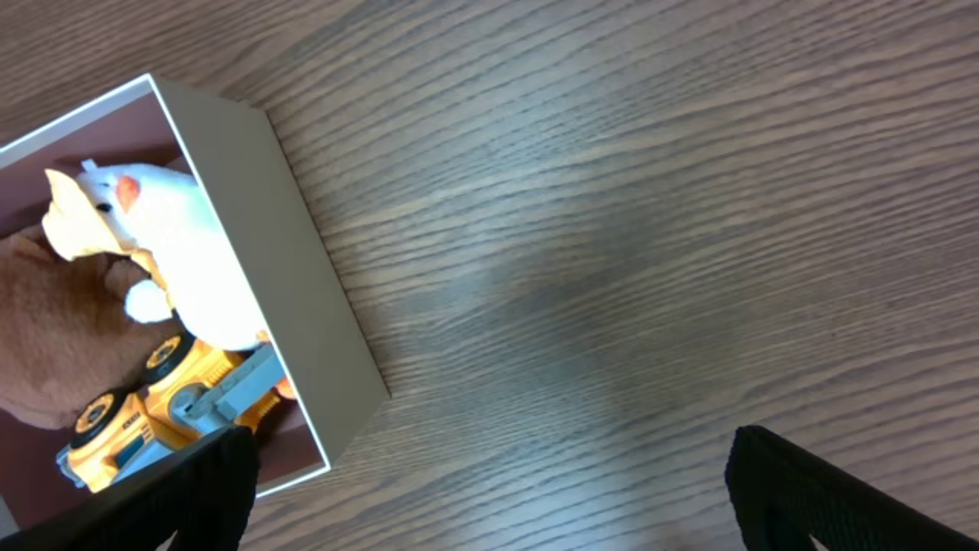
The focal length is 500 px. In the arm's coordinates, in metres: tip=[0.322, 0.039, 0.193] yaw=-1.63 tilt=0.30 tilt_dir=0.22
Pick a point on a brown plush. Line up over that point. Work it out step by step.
Brown plush: pixel (77, 349)
Spot straight below the gripper: (515, 286)
Gap right in the picture ≈ -0.223 m
Gap up in the picture ≈ -0.027 m
Picture right, in the arm's axes = (cos(yaw), sin(yaw)) = (cos(-1.63), sin(-1.63)) = (-0.059, -0.998)
Picture up, in the arm's axes = (-sin(yaw), cos(yaw)) = (0.998, -0.059)
Move = gap right × picture right + gap up × picture up = -0.223 × (-0.059, -0.998) + (-0.027) × (0.998, -0.059) = (-0.014, 0.224) m
Target = tip + move = (0.322, 0.039) + (-0.014, 0.224) = (0.308, 0.263) m
Length of the move = √((-0.014)² + 0.224²) = 0.224 m
Already lined up (within 0.02 m)? 0.224 ≥ 0.02, so no
